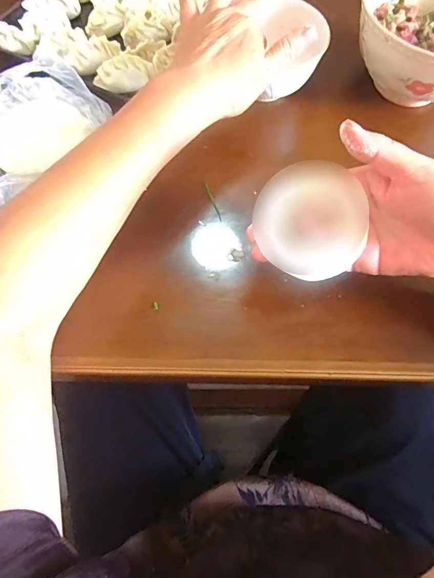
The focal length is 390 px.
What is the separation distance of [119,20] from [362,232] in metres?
0.36

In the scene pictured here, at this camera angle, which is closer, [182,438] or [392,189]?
[392,189]

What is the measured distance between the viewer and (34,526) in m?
0.17

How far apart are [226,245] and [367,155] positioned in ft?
0.46

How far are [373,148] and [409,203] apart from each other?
4.4cm

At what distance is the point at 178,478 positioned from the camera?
1.692 ft

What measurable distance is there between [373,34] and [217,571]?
0.46 m

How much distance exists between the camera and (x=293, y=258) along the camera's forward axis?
28.2cm

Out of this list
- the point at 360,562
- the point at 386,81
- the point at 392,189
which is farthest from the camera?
the point at 386,81

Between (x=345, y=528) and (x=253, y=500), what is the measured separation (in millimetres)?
114

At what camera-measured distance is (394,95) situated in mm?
394

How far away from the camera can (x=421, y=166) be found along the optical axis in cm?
23.9

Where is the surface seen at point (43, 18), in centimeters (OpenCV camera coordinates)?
(-19.0, -29.7, 42.7)

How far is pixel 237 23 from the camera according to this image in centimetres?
32.2

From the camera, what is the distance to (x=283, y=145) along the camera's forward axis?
418 mm

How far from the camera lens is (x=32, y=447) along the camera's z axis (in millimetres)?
226

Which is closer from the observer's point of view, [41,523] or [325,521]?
[41,523]

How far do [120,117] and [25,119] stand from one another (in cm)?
11.0

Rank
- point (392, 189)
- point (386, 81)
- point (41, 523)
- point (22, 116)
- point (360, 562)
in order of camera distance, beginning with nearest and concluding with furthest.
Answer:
point (41, 523) → point (392, 189) → point (360, 562) → point (22, 116) → point (386, 81)

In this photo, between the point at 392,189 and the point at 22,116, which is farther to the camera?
the point at 22,116

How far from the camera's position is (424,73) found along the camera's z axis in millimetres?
343

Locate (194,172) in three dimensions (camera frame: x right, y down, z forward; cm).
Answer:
(-2.2, -11.7, 38.8)

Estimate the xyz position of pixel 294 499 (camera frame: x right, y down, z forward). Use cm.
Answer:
(9.0, 24.6, 45.0)
